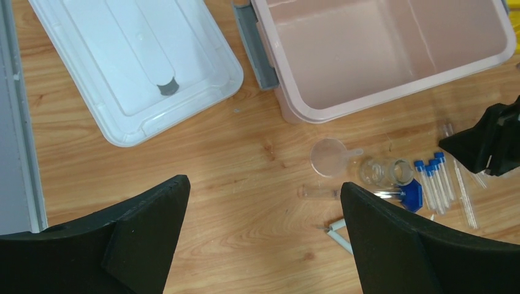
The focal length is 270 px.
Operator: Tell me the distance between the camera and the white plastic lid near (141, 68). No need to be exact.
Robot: 39 centimeters
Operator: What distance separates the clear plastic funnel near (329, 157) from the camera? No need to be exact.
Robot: 42 centimeters
